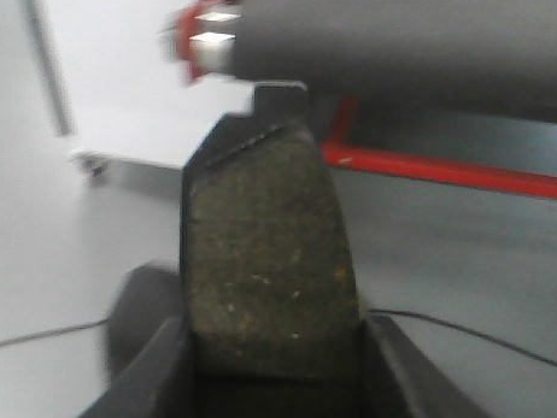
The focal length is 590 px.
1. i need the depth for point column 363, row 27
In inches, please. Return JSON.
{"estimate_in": 26.9}
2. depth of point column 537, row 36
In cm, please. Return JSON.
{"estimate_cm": 65.4}
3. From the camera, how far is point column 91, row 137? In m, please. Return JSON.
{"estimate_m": 1.533}
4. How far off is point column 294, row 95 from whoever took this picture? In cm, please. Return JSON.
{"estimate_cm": 13.2}
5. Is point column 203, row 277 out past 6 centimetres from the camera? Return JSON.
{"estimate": true}
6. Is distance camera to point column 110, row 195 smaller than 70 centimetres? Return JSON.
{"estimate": false}
